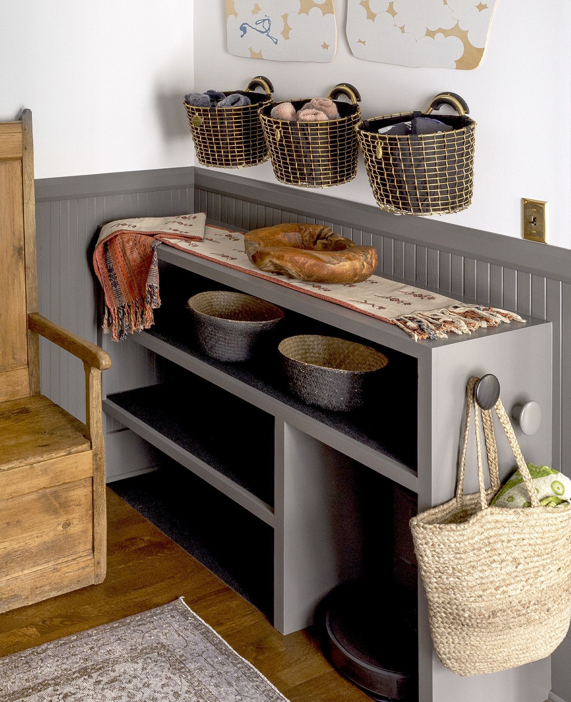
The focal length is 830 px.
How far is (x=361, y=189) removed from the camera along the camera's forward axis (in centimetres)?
224

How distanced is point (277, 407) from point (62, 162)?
1.17m

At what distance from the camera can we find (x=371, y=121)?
199 centimetres

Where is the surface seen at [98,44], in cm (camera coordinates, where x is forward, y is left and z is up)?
(262, 59, 96)

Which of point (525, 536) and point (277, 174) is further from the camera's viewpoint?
point (277, 174)

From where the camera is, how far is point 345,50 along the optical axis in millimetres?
2213

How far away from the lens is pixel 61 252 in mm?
2705

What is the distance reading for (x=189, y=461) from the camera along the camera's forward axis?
8.00 ft

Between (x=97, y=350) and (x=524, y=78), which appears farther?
(x=97, y=350)

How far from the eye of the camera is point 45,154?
2598 mm

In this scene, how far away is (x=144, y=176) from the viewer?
9.18 ft

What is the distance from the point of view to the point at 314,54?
2303 millimetres

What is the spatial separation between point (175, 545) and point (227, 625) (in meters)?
0.44

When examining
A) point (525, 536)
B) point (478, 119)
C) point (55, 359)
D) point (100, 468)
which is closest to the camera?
point (525, 536)

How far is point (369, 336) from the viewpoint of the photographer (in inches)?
69.9

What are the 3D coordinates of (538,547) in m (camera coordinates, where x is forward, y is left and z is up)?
(1.62, -0.49, -0.38)

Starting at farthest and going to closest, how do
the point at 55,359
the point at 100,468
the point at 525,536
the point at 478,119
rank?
1. the point at 55,359
2. the point at 100,468
3. the point at 478,119
4. the point at 525,536

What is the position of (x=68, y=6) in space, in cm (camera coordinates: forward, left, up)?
(253, 66, 105)

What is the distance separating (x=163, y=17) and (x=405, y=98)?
3.49 feet

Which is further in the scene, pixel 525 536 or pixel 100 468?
pixel 100 468

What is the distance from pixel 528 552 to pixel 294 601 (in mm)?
758

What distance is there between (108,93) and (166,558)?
1.47m

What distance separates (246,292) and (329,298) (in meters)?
0.32
